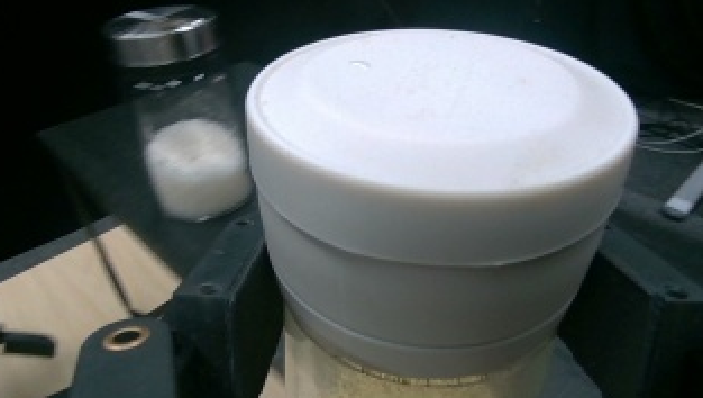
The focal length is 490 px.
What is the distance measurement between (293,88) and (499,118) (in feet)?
0.096

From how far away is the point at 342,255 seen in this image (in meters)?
0.060

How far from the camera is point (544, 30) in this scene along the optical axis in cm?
204.1

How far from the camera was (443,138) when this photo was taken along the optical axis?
0.196 feet

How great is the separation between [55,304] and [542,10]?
205.4 centimetres

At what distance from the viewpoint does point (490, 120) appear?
0.063 meters

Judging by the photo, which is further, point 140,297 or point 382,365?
point 140,297

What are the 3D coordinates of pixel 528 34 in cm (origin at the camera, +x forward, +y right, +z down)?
(204.5, 75.1, -69.3)

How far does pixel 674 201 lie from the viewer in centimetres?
159.4

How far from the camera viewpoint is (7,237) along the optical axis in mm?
707

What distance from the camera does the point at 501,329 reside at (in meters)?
0.065

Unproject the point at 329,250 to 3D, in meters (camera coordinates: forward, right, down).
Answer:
(0.061, -0.003, 0.006)

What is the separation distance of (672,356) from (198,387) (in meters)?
0.069

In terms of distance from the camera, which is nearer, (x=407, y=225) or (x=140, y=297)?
(x=407, y=225)

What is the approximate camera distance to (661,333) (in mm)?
67

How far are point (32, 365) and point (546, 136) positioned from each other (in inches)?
20.40

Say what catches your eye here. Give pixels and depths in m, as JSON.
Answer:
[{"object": "jar", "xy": [425, 279], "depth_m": 0.059}]
